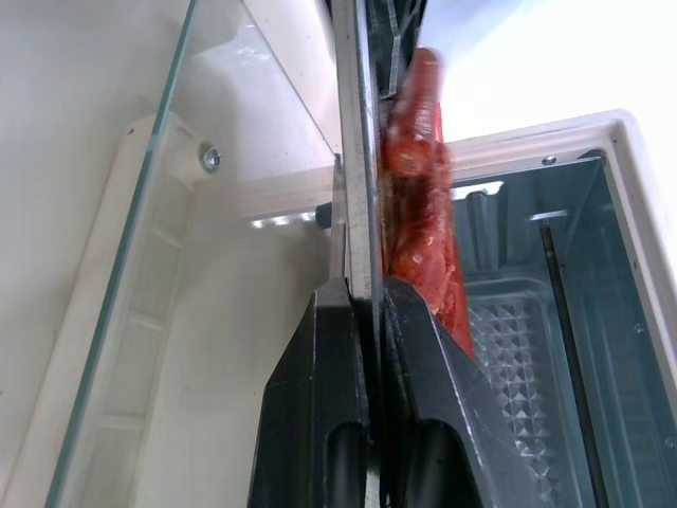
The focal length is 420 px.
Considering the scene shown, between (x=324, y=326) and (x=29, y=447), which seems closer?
(x=324, y=326)

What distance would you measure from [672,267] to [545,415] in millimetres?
161

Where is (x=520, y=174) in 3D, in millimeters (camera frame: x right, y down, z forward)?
(115, -49, 254)

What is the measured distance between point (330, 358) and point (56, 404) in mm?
112

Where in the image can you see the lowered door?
(139, 350)

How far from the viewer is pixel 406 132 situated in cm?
11.2

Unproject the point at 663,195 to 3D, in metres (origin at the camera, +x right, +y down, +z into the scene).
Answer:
(0.164, -0.029, 0.204)

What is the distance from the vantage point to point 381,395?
0.070 meters

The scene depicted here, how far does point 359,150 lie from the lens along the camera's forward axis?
76 millimetres

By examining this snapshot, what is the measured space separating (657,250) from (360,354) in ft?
0.651

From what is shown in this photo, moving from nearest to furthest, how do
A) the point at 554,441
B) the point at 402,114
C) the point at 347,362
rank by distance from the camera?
the point at 347,362, the point at 402,114, the point at 554,441

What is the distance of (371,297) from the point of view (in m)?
0.074

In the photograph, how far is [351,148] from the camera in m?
0.077

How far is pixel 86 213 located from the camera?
0.505 ft

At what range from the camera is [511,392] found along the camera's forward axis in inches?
12.58

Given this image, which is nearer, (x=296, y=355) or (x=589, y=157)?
(x=296, y=355)

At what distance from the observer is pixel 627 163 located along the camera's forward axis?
21.3 centimetres
